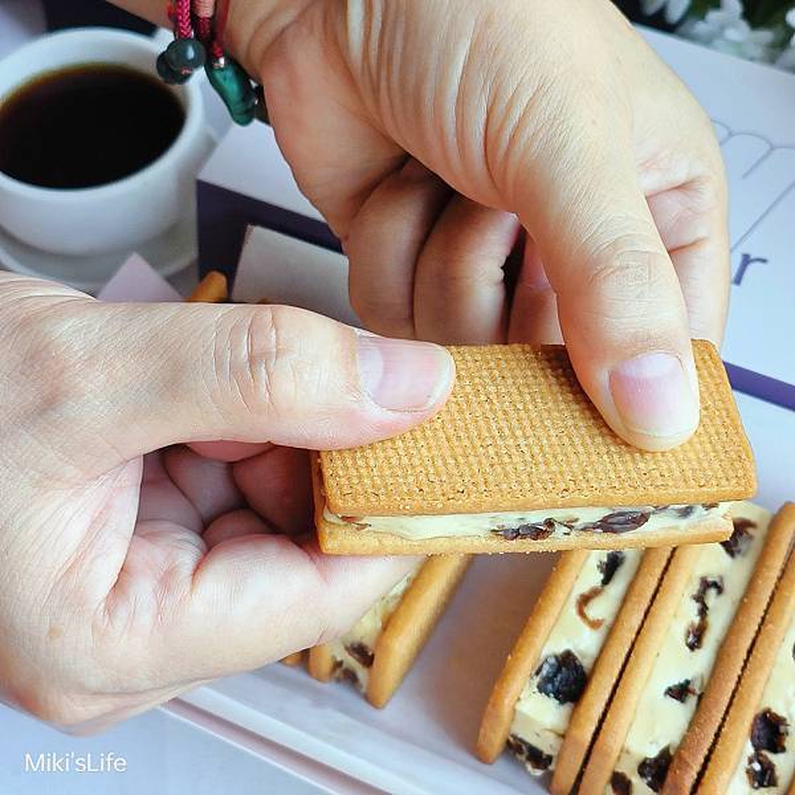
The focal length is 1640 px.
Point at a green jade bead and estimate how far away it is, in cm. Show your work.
Pixel: (233, 90)
Edges: (211, 64), (252, 121)
Size in pixels = sqrt((252 - 211)^2 + (121 - 64)^2) = 70 px
True size: about 1.5 cm
Depth = focal length * true size / size in pixels = 1640 * 1.5 / 70 = 35.1 cm
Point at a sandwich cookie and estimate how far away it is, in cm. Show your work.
Pixel: (533, 468)
Edges: (318, 484), (751, 456)
Size in pixels = sqrt((751 - 318)^2 + (484 - 456)^2) = 434 px
True size: about 7.0 cm
Depth = focal length * true size / size in pixels = 1640 * 7.0 / 434 = 26.5 cm
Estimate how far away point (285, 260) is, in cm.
37.3
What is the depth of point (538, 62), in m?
0.286
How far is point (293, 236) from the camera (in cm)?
37.8
